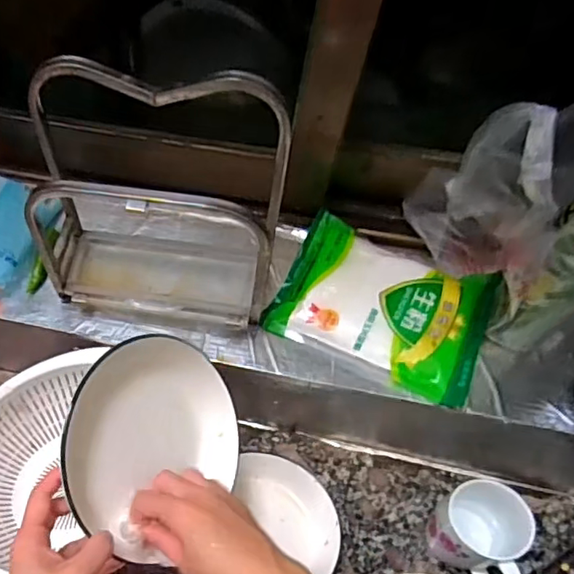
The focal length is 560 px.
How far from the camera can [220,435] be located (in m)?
0.479

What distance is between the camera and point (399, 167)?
0.654m

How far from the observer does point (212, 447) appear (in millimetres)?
475

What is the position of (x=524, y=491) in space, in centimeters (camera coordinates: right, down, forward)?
(26.3, 23.8, 67.4)

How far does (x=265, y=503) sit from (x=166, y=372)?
24.8 centimetres

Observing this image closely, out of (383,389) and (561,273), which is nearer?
(561,273)

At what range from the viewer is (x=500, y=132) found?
50.6cm

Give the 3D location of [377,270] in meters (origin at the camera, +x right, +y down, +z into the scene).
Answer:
(0.085, -0.009, 0.627)

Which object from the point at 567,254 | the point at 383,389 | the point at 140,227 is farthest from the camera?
the point at 140,227

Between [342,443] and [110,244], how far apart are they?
1.154 feet

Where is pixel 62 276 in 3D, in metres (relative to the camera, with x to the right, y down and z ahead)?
(-0.231, -0.012, 0.562)

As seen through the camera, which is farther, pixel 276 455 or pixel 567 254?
pixel 276 455

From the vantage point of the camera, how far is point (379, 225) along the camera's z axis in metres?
0.686

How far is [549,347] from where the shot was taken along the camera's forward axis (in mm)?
631

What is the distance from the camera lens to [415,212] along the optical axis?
26.08 inches

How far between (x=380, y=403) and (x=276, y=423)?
0.413 ft

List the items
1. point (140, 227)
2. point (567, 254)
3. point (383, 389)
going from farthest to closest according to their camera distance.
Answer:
point (140, 227) > point (383, 389) > point (567, 254)

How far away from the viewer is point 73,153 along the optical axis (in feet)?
2.234

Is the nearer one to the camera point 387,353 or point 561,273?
point 561,273

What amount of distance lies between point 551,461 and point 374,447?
19.9 centimetres

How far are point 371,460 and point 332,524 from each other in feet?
0.357

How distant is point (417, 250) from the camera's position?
0.672m

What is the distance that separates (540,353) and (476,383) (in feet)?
0.240
